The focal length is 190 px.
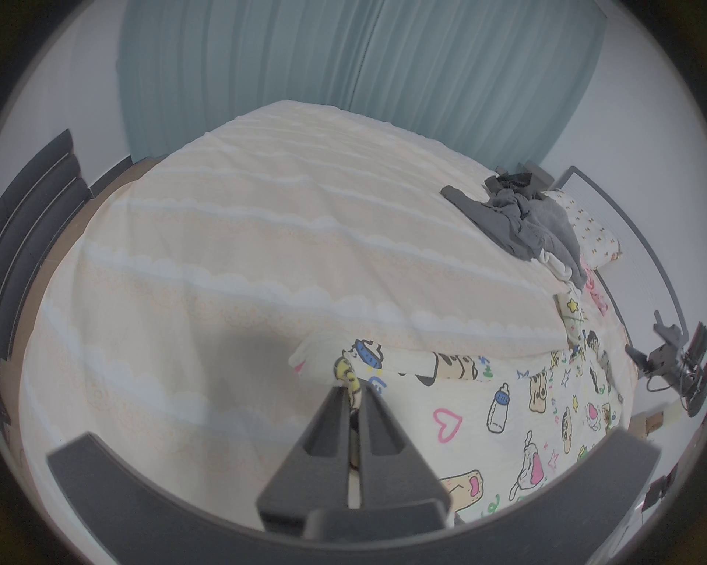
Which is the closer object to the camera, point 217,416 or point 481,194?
point 217,416

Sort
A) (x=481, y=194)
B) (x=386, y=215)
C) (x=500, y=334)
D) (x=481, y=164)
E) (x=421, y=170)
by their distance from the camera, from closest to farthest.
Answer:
(x=500, y=334) < (x=386, y=215) < (x=421, y=170) < (x=481, y=194) < (x=481, y=164)

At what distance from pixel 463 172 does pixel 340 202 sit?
0.518 metres

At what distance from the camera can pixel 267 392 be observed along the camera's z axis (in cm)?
8.3

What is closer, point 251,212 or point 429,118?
point 251,212

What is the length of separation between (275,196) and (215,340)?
0.481 ft

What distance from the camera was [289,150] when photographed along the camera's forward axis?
10.16 inches

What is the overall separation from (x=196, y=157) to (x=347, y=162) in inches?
9.20

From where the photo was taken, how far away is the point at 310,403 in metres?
0.086

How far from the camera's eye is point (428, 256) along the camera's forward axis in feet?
0.597

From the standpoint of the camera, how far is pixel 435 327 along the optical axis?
0.134 metres

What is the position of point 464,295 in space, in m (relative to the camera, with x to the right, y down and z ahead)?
(0.105, 0.013, 0.163)

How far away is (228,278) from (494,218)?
0.360 m

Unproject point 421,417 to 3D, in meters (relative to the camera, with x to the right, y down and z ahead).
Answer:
(0.040, 0.079, 0.094)

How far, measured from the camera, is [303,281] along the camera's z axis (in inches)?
5.03

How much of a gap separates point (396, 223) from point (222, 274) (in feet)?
0.563

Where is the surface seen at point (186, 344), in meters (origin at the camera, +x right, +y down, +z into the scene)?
(-0.093, 0.035, 0.083)

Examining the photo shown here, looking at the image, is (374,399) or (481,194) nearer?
(374,399)

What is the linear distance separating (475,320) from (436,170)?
381 mm

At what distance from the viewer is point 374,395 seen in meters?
0.075

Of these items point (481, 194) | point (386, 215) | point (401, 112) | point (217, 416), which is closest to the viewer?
point (217, 416)

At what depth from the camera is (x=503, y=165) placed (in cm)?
120.9

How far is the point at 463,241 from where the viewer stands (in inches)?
8.84
